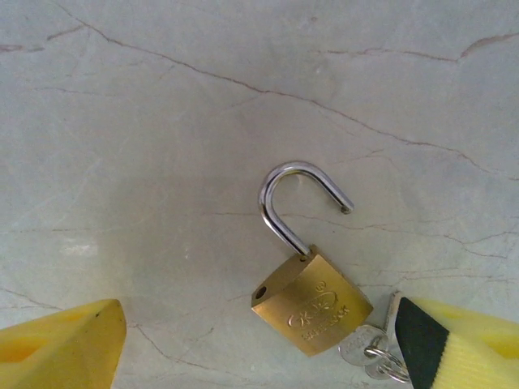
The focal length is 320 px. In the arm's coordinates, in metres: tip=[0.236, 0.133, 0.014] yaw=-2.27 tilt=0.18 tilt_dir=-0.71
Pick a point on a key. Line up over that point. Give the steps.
Key: at (361, 344)
Spot straight below the gripper: (260, 315)
Gap right in the picture ≈ 0.033 m
Gap up in the picture ≈ -0.016 m
Picture right, in the arm's axes = (cos(yaw), sin(yaw)) = (cos(-2.27), sin(-2.27)) = (-0.644, -0.765)
Picture up, in the arm's axes = (-sin(yaw), cos(yaw)) = (0.765, -0.644)
Move = gap right * picture right + gap up * picture up = 0.033 * (-0.644, -0.765) + (-0.016) * (0.765, -0.644) = (-0.033, -0.015) m
Target = tip + move = (0.236, 0.133) + (-0.033, -0.015) = (0.203, 0.118) m
Distance to move = sqrt((-0.033)^2 + (-0.015)^2) = 0.036 m
Lined up before moving (within 0.02 m)? 0.036 >= 0.02, so no
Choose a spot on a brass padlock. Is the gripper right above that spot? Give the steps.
Brass padlock: at (312, 311)
Spot straight below the gripper: (260, 315)
Gap right in the picture ≈ 0.015 m
Gap up in the picture ≈ 0.004 m
Picture right, in the arm's axes = (cos(yaw), sin(yaw)) = (cos(-2.27), sin(-2.27)) = (-0.644, -0.765)
Picture up, in the arm's axes = (-sin(yaw), cos(yaw)) = (0.765, -0.644)
Move = gap right * picture right + gap up * picture up = 0.015 * (-0.644, -0.765) + 0.004 * (0.765, -0.644) = (-0.007, -0.014) m
Target = tip + move = (0.236, 0.133) + (-0.007, -0.014) = (0.229, 0.119) m
Distance to move = sqrt((-0.007)^2 + (-0.014)^2) = 0.016 m
Lined up (within 0.02 m)? 0.016 < 0.02, so yes
